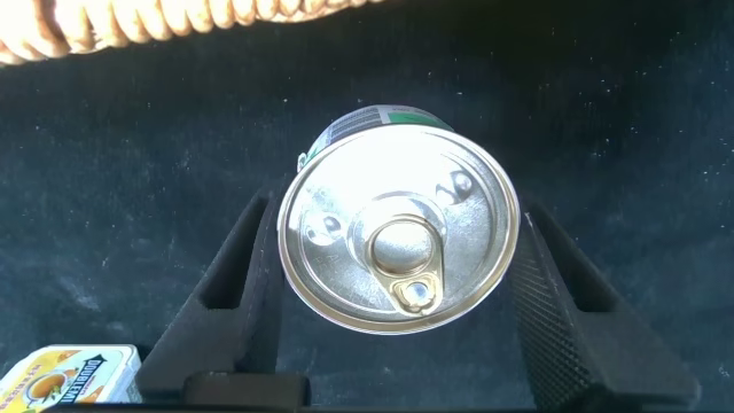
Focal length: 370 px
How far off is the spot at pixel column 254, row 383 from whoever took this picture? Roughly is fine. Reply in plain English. Looks like 7 cm.
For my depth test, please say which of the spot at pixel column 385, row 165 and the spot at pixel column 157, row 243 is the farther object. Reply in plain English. The spot at pixel column 157, row 243 is the farther one.
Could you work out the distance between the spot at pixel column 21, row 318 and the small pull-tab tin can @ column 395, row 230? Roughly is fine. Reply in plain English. Somewhere around 16 cm.
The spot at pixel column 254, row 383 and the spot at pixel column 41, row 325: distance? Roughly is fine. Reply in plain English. It comes to 14 cm.
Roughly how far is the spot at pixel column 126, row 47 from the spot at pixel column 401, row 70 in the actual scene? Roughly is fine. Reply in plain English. Approximately 8 cm.
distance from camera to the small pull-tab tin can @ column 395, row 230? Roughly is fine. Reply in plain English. I'd estimate 10 cm.
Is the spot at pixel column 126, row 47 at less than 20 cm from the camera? Yes.
